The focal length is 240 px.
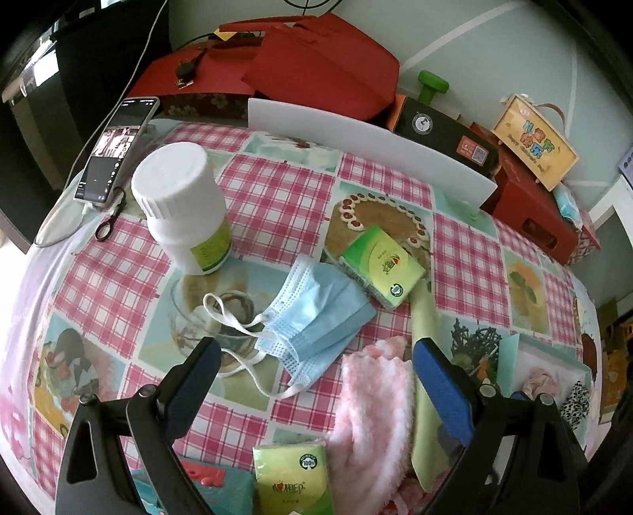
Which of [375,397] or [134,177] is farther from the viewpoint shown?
[375,397]

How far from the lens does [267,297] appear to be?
191mm

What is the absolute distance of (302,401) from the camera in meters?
0.157

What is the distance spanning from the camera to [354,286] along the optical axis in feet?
0.618

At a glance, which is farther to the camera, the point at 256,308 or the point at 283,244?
the point at 283,244

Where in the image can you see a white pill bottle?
(182, 206)

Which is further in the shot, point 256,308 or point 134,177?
point 256,308

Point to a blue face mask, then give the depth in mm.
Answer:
[317, 317], 166 mm

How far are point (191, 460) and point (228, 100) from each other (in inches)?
21.91

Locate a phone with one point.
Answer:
(115,151)

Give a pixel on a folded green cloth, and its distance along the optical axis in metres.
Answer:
(423, 422), 0.126 metres

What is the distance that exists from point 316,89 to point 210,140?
0.154 meters

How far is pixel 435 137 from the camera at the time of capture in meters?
0.268

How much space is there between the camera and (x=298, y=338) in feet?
0.508

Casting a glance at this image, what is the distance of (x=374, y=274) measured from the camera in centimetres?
18.8

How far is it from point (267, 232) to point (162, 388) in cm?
16.9

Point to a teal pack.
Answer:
(206, 492)

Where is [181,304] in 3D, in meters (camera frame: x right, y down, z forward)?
(-0.108, 0.025, 0.175)

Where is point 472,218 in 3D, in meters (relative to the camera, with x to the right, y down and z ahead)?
(0.211, -0.073, 0.273)

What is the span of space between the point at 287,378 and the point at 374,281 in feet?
0.325

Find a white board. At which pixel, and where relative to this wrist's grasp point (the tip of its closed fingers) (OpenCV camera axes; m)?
(368, 147), offset (0.074, -0.209, 0.170)

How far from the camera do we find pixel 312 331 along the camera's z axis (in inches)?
6.29

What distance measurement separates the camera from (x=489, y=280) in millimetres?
236
